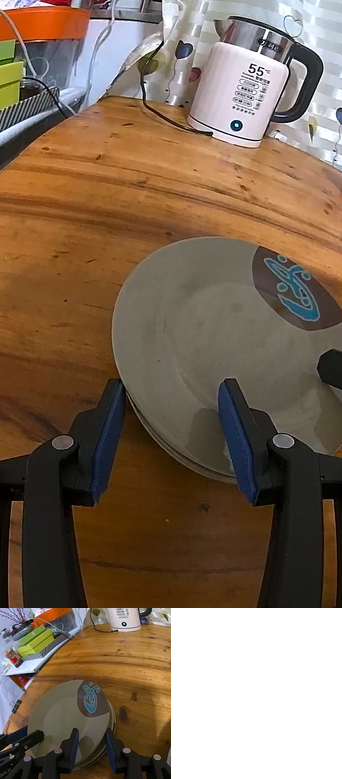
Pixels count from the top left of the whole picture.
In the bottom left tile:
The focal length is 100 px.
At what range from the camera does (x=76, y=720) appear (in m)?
0.147

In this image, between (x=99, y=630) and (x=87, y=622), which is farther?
(x=87, y=622)

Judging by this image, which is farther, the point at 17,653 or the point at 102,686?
the point at 17,653

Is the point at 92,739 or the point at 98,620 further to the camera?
the point at 98,620

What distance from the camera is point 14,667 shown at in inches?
25.61

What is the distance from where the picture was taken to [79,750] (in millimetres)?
114

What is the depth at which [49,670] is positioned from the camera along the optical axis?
0.339 metres

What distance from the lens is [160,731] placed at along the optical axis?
0.114 m

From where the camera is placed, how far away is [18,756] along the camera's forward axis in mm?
85

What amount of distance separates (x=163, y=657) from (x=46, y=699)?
29.3 cm

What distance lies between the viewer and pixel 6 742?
0.125 meters

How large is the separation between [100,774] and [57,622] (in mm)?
728

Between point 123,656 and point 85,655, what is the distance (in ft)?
0.395

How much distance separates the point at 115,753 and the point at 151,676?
17.5 centimetres

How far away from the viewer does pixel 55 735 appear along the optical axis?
0.478 ft

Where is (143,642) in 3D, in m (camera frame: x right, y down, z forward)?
(0.179, -0.167, 0.263)

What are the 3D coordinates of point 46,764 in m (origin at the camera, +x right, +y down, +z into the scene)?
(-0.029, 0.049, 0.057)
